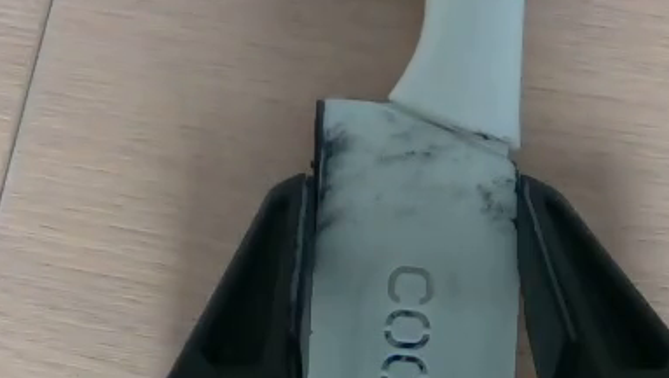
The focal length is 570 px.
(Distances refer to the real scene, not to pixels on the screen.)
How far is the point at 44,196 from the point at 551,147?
129 millimetres

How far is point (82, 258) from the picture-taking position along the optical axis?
144 mm

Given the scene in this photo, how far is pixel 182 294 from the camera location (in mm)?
140

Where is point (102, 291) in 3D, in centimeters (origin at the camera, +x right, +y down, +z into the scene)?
(-5.7, 2.5, 14.1)

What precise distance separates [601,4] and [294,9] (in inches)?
3.28

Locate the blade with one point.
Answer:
[418, 263]

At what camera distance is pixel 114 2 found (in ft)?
0.521

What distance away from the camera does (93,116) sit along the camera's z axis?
0.152 m

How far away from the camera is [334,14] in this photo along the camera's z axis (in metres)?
0.154

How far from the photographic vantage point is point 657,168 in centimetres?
13.9

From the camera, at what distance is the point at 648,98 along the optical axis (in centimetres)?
14.3

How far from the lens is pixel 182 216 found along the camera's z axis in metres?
0.144

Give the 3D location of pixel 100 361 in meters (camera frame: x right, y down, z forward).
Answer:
(-0.056, 0.041, 0.138)

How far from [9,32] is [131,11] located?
0.109ft

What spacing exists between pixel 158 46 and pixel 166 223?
48mm
